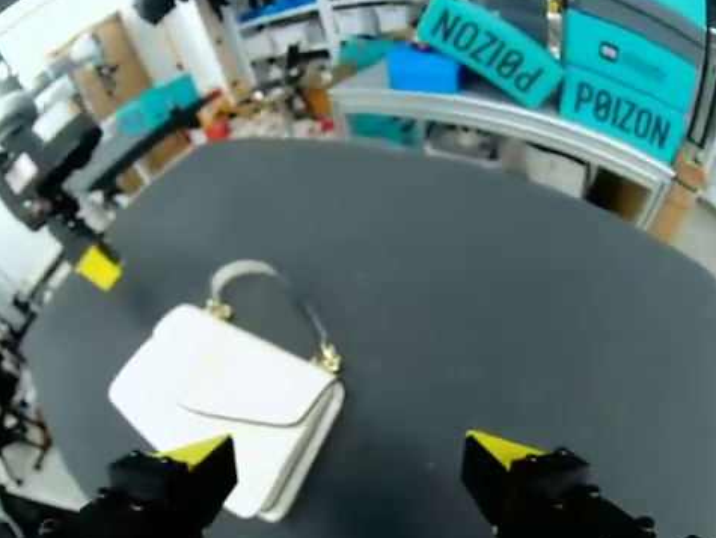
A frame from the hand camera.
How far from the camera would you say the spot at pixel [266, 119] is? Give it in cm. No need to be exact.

approximately 258 centimetres

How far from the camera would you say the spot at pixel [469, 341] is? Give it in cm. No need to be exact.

approximately 28 centimetres

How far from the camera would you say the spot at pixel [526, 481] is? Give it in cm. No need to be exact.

approximately 6 centimetres

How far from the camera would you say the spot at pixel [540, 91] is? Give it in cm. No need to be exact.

approximately 60 centimetres

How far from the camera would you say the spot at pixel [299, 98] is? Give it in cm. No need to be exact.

approximately 226 centimetres

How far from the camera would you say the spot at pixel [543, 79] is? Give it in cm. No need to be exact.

approximately 57 centimetres

